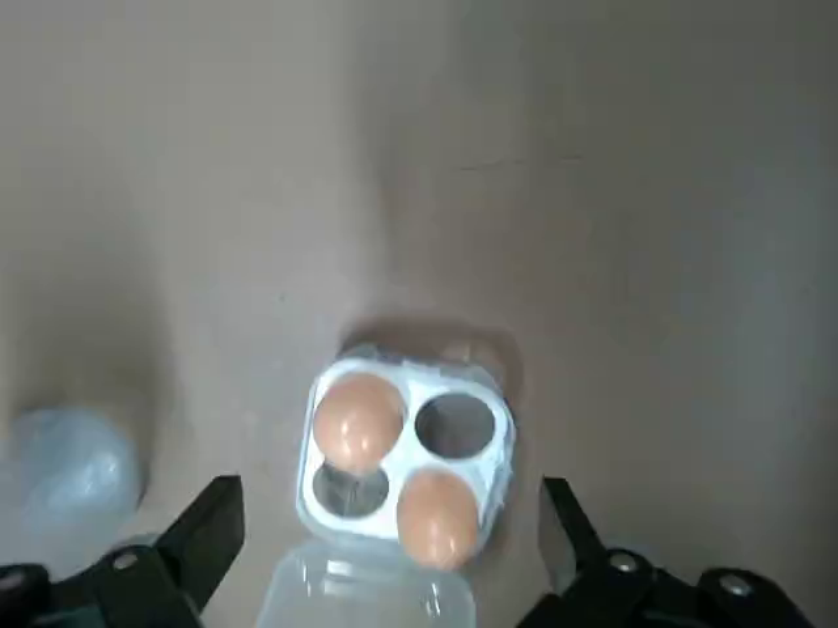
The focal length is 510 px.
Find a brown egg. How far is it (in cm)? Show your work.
Location: (437, 504)
Opposite edges: (437, 470), (437, 568)
Size in pixels = 568 - 470 = 98 px
Physical size ≈ 4.8 cm
Distance from the camera = focal length · physical size / size in pixels = 510 · 4.8 / 98 = 25.0 cm
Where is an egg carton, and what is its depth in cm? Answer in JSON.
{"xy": [345, 509], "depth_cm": 27.9}
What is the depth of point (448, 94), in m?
0.248
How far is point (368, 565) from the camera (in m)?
0.283
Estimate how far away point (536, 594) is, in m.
0.311
